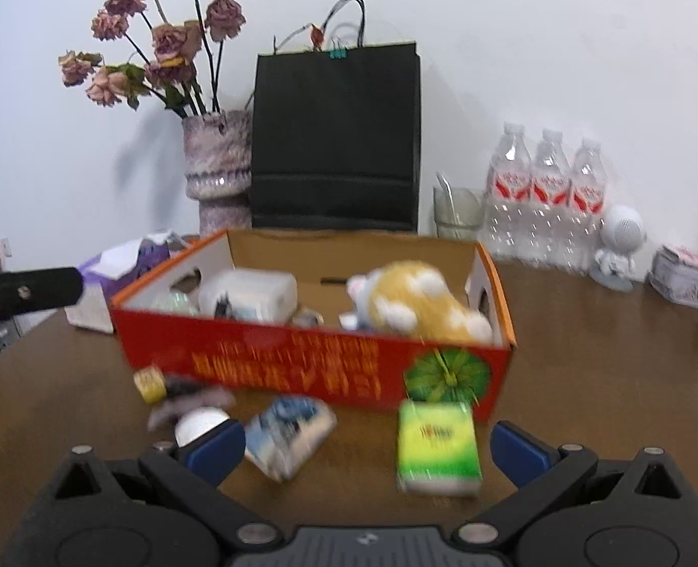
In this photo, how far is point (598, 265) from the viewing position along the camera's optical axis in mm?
534

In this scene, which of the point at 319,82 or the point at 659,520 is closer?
the point at 659,520

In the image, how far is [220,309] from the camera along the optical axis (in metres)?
0.34

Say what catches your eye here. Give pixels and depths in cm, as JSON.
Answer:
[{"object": "red box", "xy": [316, 369], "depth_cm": 26.1}, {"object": "plush toy", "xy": [419, 298], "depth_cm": 26.3}, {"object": "green packet", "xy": [439, 448], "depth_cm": 20.9}]

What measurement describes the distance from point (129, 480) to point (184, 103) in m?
0.64

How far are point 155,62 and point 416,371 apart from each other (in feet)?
1.81

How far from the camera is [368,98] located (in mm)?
486

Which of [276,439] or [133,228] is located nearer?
[276,439]

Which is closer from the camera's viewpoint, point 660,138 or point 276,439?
point 276,439

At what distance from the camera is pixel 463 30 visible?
0.49 m

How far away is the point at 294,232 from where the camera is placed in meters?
0.47

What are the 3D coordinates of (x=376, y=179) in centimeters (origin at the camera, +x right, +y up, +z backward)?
(3.7, 14.9, -52.2)

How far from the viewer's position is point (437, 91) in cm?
55.0

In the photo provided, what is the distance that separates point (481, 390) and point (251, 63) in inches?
26.56

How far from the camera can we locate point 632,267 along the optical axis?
1.642ft

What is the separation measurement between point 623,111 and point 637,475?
65.1cm

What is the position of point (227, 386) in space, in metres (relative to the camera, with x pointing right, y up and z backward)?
(-0.102, -0.083, -0.291)

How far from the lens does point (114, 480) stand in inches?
2.38
